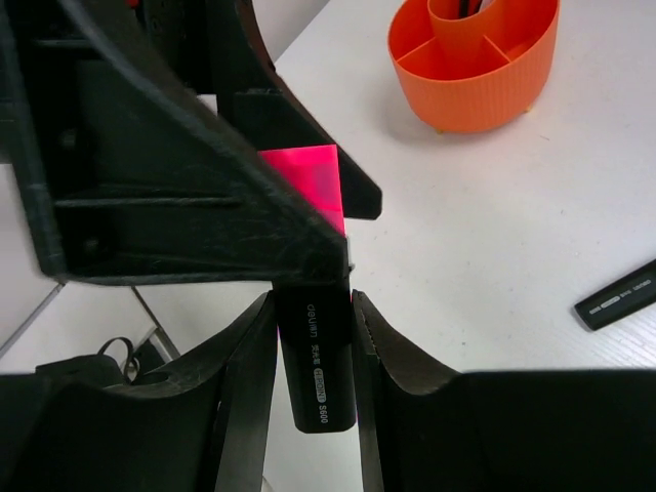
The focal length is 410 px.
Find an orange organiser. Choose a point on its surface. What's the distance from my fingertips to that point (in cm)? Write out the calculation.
Where the fingertips would meet: at (315, 301), depth ≈ 14.9 cm
Orange organiser: at (488, 45), depth ≈ 34.8 cm
Ahead = object depth − fingertip depth = 34.8 − 14.9 = 19.9 cm
Right of the fingertips ≈ 14.3 cm
Down from the fingertips ≈ -19.6 cm
Straight-line distance = √(ahead² + right² + down²) = √(19.9² + 14.3² + (-19.6)²) = 31.4 cm
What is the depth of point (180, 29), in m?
0.153
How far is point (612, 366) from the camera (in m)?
0.303
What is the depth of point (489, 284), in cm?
36.2
